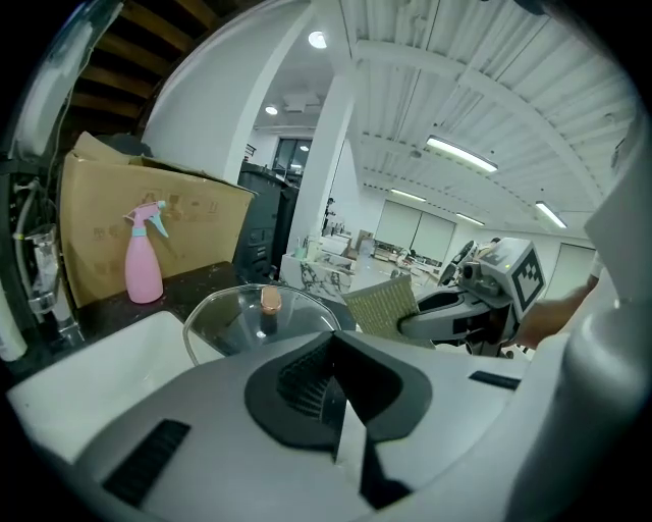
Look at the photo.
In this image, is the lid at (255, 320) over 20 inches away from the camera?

No

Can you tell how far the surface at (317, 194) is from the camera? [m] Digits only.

1.357

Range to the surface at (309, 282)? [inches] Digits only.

36.9

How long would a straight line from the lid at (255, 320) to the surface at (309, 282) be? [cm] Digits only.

65.3

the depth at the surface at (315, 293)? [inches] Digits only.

36.9

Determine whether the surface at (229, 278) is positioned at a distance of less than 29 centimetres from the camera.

No

